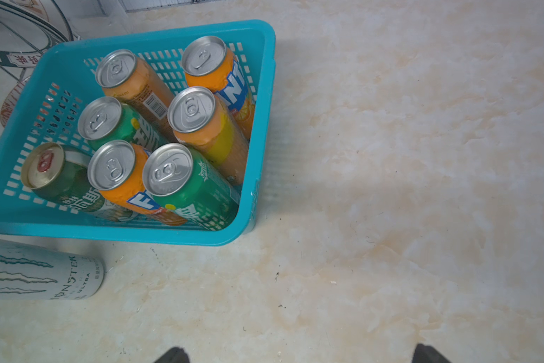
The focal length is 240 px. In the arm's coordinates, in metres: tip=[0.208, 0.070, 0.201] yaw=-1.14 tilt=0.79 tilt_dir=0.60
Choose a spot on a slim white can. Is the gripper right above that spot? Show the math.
Slim white can: pixel (34, 271)
Where the gripper would land: (330, 314)
Gap right in the image ≈ -0.322 m
Gap up in the image ≈ 0.040 m
Image right, in the arm's axes = (cos(yaw), sin(yaw)) = (cos(-1.14), sin(-1.14)) = (0.418, -0.909)
Image up, in the arm's axes = (-sin(yaw), cos(yaw)) = (0.909, 0.418)
Move = gap right × image right + gap up × image up = -0.322 × (0.418, -0.909) + 0.040 × (0.909, 0.418) = (-0.098, 0.309) m
New position = tip + move = (0.208, 0.070) + (-0.098, 0.309) = (0.110, 0.379) m
Distance to move = √((-0.098)² + 0.309²) = 0.324 m
Lined up (within 0.02 m)? 0.324 ≥ 0.02, so no
